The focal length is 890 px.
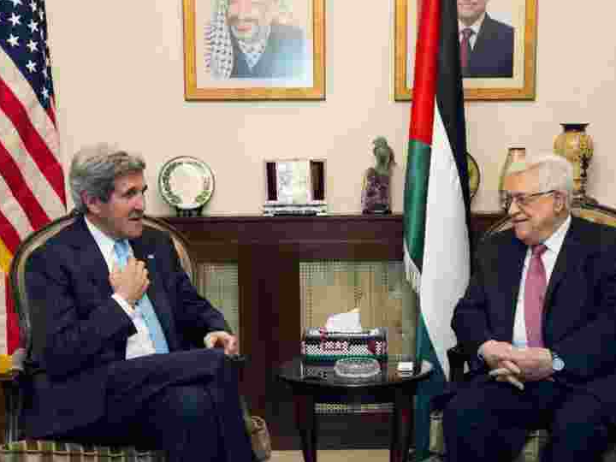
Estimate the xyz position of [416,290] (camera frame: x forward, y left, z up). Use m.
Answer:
(4.07, -0.50, -0.27)

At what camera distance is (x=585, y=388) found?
3.03 meters

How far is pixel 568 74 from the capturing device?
4.51 m

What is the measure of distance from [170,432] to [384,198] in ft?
6.45

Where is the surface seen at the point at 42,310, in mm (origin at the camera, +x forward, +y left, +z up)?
(3043, 898, -268)

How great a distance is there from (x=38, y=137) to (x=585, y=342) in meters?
2.50

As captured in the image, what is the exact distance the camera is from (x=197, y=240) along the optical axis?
4439 mm

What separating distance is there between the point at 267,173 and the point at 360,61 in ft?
2.45

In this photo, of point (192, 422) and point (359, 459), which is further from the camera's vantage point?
point (359, 459)

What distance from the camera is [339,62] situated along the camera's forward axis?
4.54 meters

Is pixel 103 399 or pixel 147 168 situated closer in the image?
pixel 103 399

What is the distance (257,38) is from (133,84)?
67 centimetres

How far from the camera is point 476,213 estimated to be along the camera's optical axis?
14.6 feet

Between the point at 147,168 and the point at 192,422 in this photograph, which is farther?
the point at 147,168

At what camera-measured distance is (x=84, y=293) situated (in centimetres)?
310

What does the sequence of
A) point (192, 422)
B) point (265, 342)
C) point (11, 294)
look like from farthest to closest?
point (265, 342), point (11, 294), point (192, 422)

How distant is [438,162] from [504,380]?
1204mm

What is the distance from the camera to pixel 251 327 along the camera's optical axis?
443 centimetres

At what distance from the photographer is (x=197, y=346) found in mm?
3453

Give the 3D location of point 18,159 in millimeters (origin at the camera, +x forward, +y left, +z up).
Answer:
(3968, 1274, 314)

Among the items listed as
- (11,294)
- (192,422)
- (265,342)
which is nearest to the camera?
(192,422)

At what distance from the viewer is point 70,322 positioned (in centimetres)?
299

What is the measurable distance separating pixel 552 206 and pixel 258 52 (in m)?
1.88
